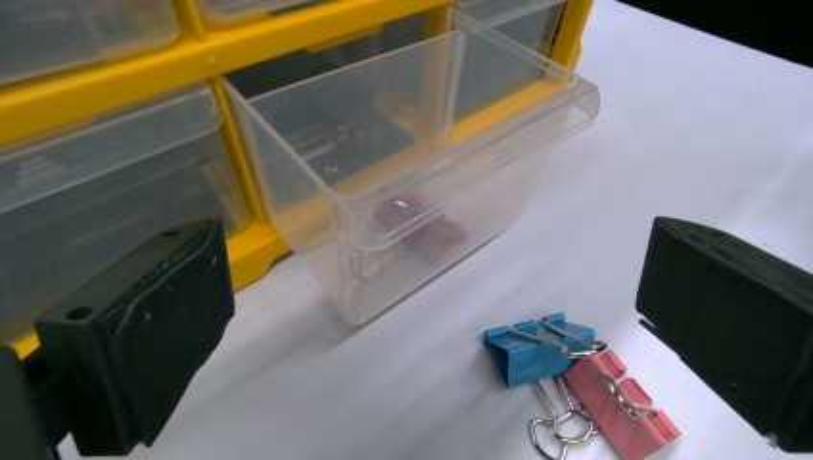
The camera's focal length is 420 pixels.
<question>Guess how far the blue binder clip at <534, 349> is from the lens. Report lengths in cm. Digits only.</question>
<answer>18</answer>
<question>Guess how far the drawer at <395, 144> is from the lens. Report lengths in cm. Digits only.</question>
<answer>22</answer>
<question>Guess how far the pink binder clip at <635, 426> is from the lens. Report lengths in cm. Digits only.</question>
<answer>16</answer>
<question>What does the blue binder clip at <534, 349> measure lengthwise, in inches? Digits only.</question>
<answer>2</answer>
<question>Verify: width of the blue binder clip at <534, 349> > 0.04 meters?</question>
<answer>no</answer>
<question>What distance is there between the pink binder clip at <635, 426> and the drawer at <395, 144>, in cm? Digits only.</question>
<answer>17</answer>
